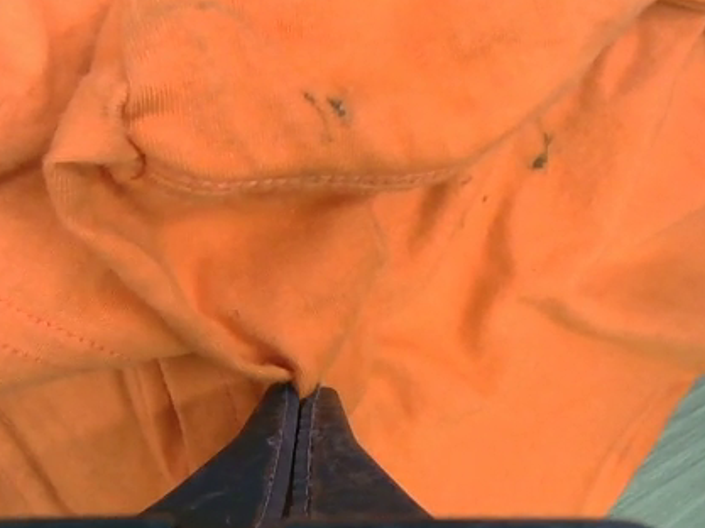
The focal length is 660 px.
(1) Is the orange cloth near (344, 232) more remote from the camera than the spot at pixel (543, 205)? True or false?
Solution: false
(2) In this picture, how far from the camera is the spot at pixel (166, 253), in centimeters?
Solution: 12.0
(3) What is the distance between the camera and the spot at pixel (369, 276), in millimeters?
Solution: 135
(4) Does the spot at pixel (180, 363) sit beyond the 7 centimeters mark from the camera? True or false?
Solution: true
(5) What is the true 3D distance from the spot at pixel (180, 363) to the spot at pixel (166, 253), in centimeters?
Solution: 3.1
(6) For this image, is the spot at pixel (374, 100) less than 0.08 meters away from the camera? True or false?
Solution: false
